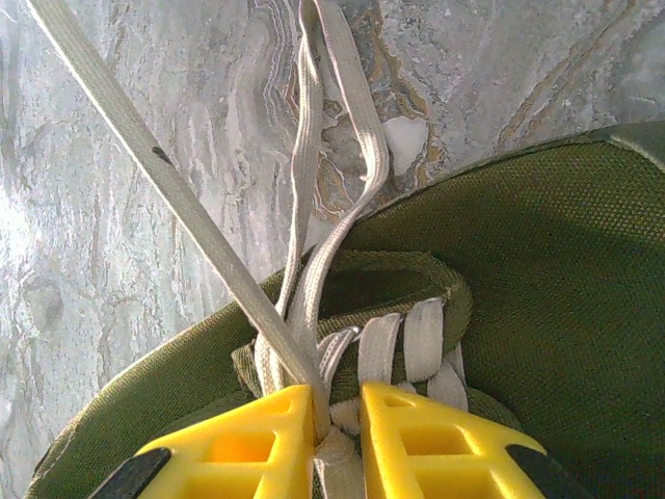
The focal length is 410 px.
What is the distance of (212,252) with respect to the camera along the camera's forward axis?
89 mm

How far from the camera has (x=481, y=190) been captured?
10.7 centimetres

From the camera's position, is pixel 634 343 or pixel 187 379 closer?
pixel 634 343

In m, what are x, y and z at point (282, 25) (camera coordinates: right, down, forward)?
(-0.022, -0.097, 0.174)

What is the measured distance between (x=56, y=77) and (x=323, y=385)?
0.254m

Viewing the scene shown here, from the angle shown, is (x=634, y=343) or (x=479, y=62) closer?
(x=634, y=343)

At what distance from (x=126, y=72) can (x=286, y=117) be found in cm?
10.6

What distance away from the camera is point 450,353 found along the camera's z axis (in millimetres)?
99

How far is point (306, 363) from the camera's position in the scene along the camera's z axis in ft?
0.299

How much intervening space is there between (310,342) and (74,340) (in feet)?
0.603

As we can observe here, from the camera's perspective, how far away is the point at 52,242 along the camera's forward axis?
0.757ft

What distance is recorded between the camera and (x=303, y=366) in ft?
0.298

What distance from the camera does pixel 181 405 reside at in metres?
0.143

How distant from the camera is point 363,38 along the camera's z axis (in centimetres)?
15.8

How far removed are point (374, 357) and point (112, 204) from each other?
17.8 centimetres

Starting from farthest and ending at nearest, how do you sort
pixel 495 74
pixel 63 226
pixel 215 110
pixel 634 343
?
pixel 63 226
pixel 215 110
pixel 495 74
pixel 634 343

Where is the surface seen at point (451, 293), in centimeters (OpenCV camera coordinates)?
(3.0, 1.1, 10.5)

